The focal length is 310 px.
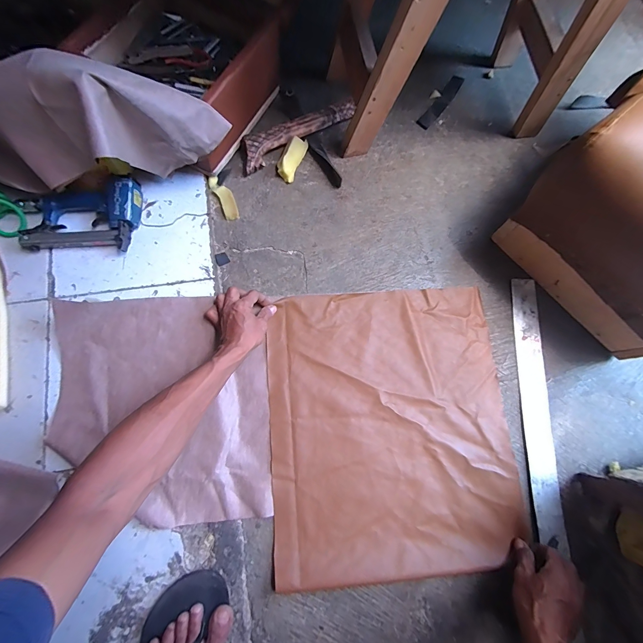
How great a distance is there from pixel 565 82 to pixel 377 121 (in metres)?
0.361

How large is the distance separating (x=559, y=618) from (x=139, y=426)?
583mm

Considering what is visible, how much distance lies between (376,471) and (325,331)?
259 millimetres

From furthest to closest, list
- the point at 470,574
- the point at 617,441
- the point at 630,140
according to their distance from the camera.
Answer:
the point at 617,441 > the point at 470,574 > the point at 630,140

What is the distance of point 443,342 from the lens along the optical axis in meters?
0.591

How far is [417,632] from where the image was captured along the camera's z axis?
18.79 inches

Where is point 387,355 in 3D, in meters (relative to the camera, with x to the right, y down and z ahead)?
(0.124, 0.064, 0.583)

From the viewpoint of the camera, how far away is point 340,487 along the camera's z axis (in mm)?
523

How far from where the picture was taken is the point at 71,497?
285 millimetres

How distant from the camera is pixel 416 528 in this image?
51.3cm

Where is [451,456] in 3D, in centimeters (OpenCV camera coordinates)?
(22.4, 23.3, 53.8)

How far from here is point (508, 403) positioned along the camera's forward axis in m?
0.571

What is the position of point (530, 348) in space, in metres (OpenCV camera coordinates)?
(0.398, 0.051, 0.595)

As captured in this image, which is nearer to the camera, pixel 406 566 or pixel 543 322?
pixel 406 566

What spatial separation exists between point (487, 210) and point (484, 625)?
2.418 ft

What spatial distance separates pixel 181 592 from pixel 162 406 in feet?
1.000

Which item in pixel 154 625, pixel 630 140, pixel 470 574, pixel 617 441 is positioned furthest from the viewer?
pixel 617 441

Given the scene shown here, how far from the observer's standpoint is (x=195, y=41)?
628mm

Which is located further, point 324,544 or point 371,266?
point 371,266

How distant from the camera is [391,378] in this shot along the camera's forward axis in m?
0.571

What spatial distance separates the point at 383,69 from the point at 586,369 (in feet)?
2.150

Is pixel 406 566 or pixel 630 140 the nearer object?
pixel 630 140

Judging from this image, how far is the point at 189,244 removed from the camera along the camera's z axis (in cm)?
60.3
